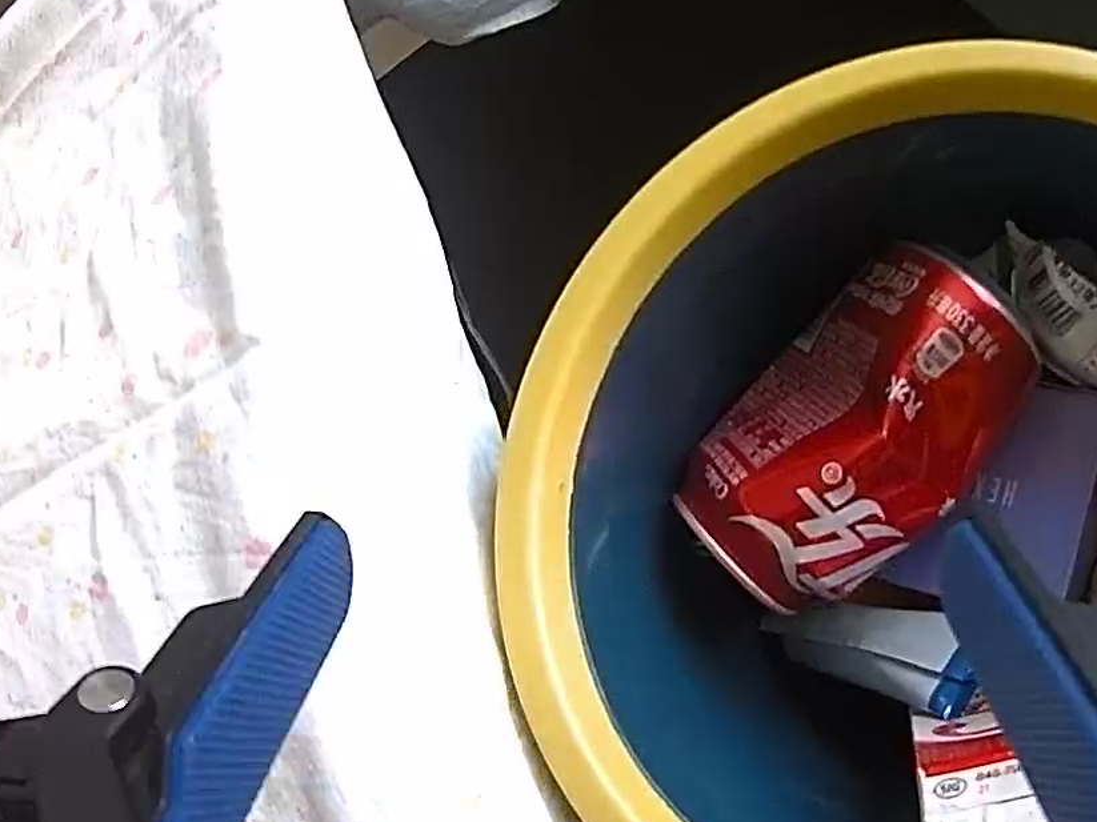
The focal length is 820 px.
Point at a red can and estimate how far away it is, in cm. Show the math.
Location: (877, 417)
Endpoints: (730, 570), (997, 294)
Size in pixels = sqrt((997 - 730)**2 + (570 - 294)**2) = 384 px
Real size ~ 10.7 cm
Distance = focal length * real size / size in pixels = 820 * 10.7 / 384 = 22.8 cm
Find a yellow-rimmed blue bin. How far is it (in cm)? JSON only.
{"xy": [752, 789], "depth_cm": 19.7}
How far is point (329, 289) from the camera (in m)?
0.18
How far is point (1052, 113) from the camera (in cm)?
18.9
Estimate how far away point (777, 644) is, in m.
0.29
